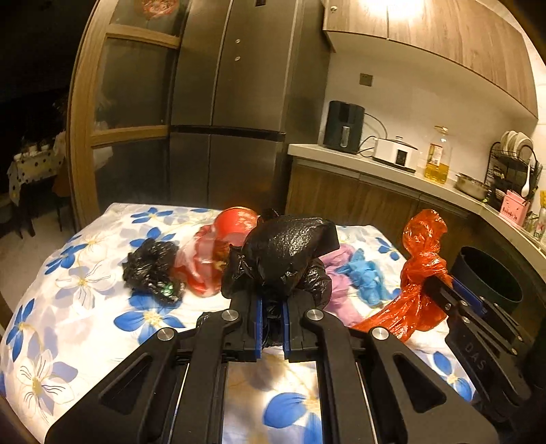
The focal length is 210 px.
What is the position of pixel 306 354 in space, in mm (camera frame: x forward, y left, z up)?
(64, -12, -47)

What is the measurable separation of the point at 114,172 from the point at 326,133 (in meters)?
1.23

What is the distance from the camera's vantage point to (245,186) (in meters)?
0.96

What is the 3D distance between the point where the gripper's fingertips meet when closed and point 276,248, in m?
0.05

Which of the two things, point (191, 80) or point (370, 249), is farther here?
point (191, 80)

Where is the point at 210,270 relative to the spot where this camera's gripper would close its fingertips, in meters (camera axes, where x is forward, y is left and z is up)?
(0.120, 0.076, -0.024)

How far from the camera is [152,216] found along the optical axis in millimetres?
430

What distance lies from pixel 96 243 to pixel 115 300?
0.16 meters

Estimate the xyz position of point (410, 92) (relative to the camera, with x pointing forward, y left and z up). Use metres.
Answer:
(0.973, -0.920, 0.875)

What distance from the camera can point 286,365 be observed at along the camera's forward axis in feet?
0.60

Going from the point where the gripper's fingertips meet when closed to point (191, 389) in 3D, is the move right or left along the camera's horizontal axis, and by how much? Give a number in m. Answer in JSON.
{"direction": "left", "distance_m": 0.021}

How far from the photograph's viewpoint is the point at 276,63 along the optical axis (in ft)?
2.25

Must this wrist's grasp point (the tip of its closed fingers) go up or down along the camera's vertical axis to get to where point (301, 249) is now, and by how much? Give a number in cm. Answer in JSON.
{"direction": "up", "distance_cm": 2.4}

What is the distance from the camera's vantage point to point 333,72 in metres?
1.15

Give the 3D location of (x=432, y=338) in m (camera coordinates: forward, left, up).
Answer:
(0.209, -0.240, -0.172)

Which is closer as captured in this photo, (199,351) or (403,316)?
(199,351)

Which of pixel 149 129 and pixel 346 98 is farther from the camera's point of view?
pixel 346 98

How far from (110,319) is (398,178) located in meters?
0.98

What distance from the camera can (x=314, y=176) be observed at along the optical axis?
0.94m

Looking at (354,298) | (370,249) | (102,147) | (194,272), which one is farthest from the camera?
(102,147)

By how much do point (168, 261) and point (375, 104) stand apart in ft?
4.80

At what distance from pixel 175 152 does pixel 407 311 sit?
125.3cm

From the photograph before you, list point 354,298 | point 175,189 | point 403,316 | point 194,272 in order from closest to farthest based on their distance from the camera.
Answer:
point 403,316 < point 194,272 < point 354,298 < point 175,189

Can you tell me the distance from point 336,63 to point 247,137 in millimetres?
960

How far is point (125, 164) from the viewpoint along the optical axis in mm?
951

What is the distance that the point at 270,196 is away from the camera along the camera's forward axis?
3.037 feet

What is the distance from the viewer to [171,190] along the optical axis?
1206 millimetres
